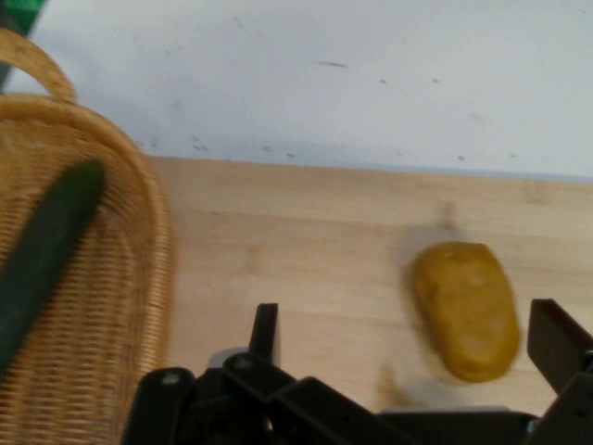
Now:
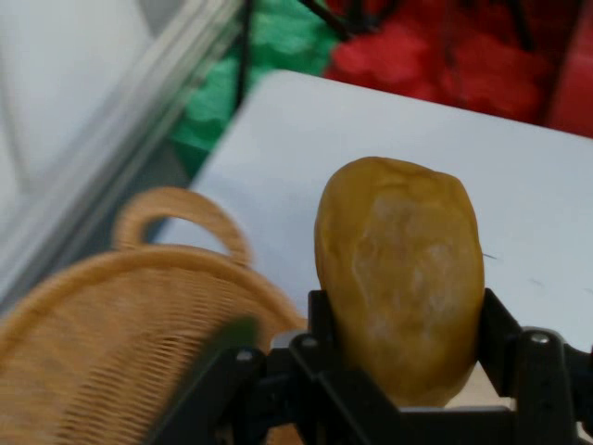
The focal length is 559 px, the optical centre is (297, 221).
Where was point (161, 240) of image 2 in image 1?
out of view
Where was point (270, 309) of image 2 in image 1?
[109, 146]
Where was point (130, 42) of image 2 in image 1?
out of view
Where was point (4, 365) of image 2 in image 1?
out of view
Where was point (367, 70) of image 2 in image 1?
out of view
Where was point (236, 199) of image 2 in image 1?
[71, 51]
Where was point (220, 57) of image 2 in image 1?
out of view
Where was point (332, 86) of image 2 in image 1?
out of view
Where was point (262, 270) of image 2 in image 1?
[111, 120]
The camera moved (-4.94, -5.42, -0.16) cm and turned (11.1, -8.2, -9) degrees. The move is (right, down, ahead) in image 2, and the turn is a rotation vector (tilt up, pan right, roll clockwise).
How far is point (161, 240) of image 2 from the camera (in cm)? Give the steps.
In image 1: out of view, so can't triangulate
Depth by eye ≈ 54.1 cm
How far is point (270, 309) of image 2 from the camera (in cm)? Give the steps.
In image 1: (109, 146)
Lens distortion: small
Without the rotation = (109, 146) rotated by (-11.1, 8.2, 9) degrees = (201, 234)
Shift in y = 234 − 309 = -75 px
Pixels from centre = 234 − 221 = 13 px
Depth = (focal length × move down − pixels from centre × move ahead) / shift = (559 × (-5.42) − 13 × (-0.16)) / (-75) = (-3029.78 − (-2.08)) / (-75) = -3027.7 / (-75) = 40.4 cm
